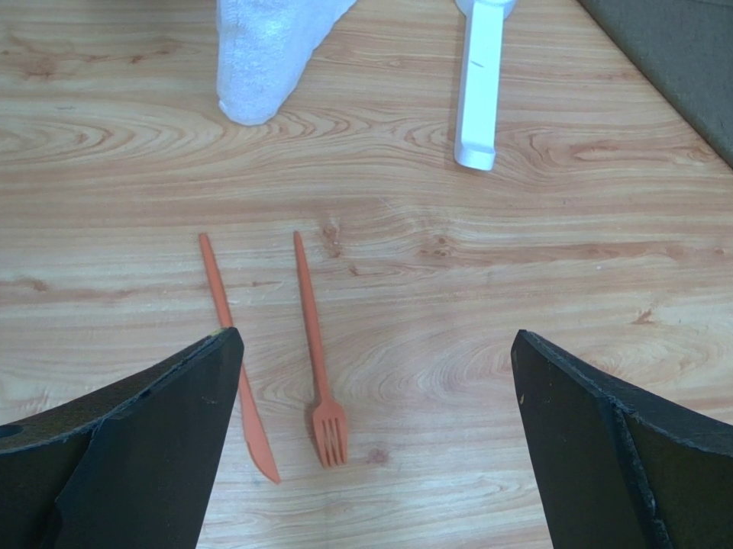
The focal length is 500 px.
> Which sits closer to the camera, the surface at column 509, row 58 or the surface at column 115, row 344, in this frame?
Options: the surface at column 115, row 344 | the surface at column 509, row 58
the surface at column 115, row 344
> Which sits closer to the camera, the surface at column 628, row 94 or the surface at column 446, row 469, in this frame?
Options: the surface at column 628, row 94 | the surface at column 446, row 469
the surface at column 446, row 469
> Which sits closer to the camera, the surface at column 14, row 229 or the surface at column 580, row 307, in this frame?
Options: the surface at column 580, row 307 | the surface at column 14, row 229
the surface at column 14, row 229
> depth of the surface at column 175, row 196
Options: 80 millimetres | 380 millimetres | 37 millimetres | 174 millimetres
380 millimetres
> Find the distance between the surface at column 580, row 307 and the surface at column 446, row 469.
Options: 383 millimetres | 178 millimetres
178 millimetres
